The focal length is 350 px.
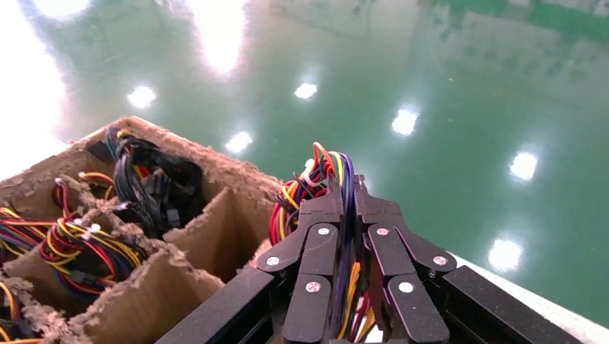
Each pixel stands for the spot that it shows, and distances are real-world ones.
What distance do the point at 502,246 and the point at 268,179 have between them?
5.063ft

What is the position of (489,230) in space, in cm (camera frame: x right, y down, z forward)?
(87.0, 27.7, 160.0)

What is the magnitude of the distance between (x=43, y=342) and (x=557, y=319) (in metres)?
0.482

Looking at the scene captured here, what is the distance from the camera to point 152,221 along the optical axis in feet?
1.070

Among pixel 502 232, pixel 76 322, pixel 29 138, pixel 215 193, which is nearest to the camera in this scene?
pixel 76 322

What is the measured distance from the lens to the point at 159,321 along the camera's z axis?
1.135 feet

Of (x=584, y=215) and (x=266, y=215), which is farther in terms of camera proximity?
(x=584, y=215)

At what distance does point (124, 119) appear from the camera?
0.428 m

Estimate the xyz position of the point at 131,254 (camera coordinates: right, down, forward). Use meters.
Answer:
(-0.148, 0.071, 0.305)

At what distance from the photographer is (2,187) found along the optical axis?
13.65 inches

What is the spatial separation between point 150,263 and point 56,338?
8.0cm

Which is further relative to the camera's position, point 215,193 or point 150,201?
point 215,193

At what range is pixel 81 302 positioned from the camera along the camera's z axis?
1.142ft

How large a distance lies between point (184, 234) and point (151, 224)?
36 mm

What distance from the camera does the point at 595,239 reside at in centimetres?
158.1

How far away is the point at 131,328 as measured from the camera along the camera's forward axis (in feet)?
1.044

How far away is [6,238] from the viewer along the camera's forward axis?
317mm

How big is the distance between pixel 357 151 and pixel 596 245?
1.243 meters

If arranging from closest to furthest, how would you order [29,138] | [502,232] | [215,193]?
[215,193], [29,138], [502,232]

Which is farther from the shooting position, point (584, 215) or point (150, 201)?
point (584, 215)

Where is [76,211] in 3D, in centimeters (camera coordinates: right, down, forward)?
(-23.9, 4.2, 37.8)

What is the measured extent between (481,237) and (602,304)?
0.515 m

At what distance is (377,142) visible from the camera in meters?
2.061
